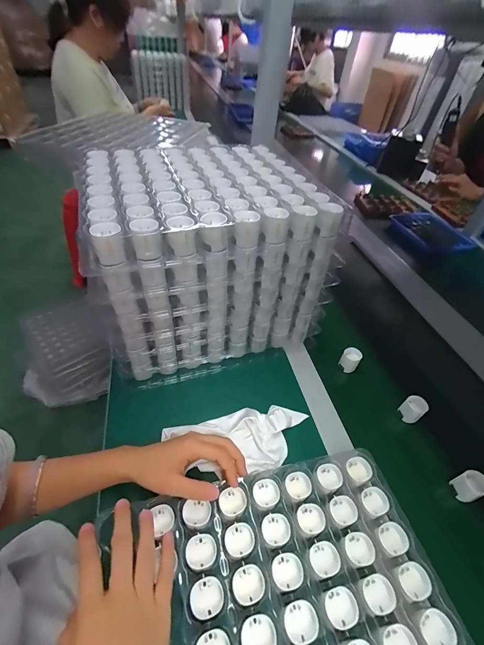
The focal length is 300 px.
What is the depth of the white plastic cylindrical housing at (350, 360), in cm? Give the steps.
Edge pixels: (357, 348), (343, 372)
True size ≈ 4.8 cm
Size in the image = √((357 - 343)² + (372 - 348)²) = 28 px
Depth = focal length × true size / size in the image = 300 × 4.8 / 28 = 51.4 cm
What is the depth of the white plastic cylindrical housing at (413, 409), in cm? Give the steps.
Edge pixels: (401, 420), (424, 399)
True size ≈ 4.9 cm
Size in the image = √((424 - 401)² + (420 - 399)²) = 31 px
Depth = focal length × true size / size in the image = 300 × 4.9 / 31 = 47.4 cm
